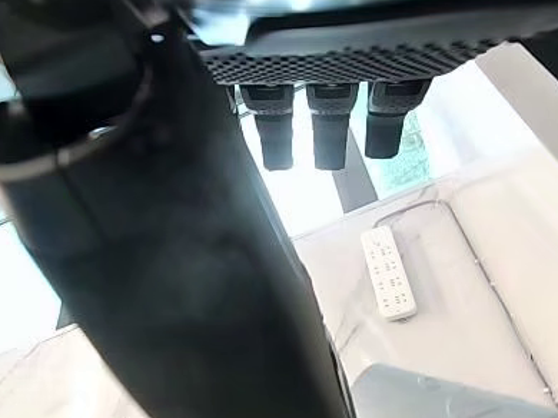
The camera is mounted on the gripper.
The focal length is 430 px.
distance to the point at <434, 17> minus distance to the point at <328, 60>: -24 mm
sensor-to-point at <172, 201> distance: 58 mm
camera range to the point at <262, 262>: 66 mm
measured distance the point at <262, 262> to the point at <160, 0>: 37 mm
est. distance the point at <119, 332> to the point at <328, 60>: 56 mm
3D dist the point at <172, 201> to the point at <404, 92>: 92 mm
